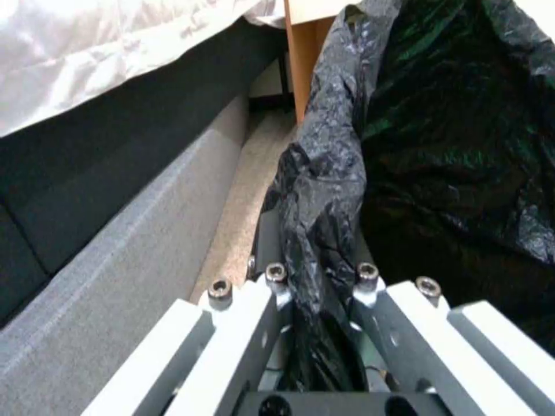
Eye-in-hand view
From the viewpoint of this photo, the black bag at pixel <440, 151> is 0.201 m away.
When point <16, 351> and point <456, 162> are compared by camera distance, the farther is point <16, 351>.
The image puts point <288, 175> at a depth of 0.126 m.
From the viewpoint, point <243, 50> is farther than point <535, 130> by approximately 0.568 m.
Seen from the camera, point <396, 22> lies at a depth of 0.154 m.
